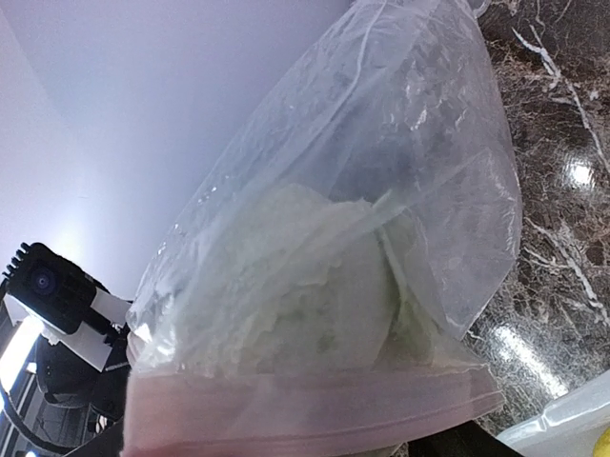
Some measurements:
Between the spot at column 505, row 318 and the spot at column 32, row 73, the nearer to the camera turns out to be the spot at column 505, row 318.
Out of the spot at column 550, row 386 and the spot at column 111, row 67, closest to the camera is the spot at column 550, row 386.
The distance from the camera to the spot at column 551, row 79 is 0.194 metres.
The z-distance from the camera to the spot at column 13, row 246 is 0.674 metres.
Between the spot at column 505, row 318 and the spot at column 111, row 67, the distance is 0.806 metres.
The photo places the spot at column 267, row 52 at a depth of 0.642 metres.
